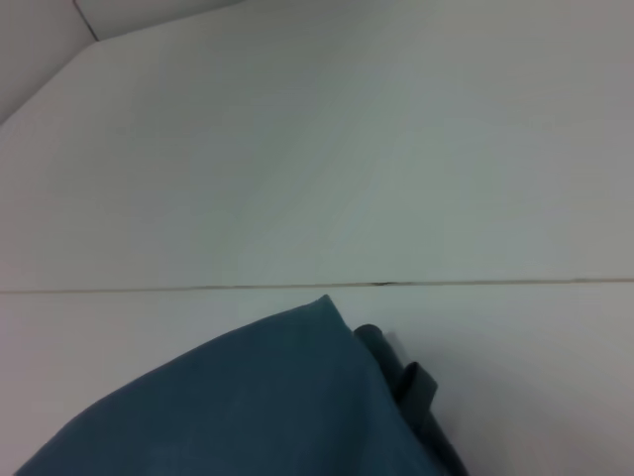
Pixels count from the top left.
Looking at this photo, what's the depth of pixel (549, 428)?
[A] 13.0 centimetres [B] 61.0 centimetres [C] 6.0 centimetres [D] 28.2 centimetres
D
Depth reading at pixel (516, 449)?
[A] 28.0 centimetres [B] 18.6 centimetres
A
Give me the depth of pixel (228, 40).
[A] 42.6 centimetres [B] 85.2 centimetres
B
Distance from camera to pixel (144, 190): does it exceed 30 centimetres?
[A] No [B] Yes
B
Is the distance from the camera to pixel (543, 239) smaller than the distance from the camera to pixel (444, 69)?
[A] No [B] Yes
B
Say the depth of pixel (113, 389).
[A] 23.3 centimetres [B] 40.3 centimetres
B
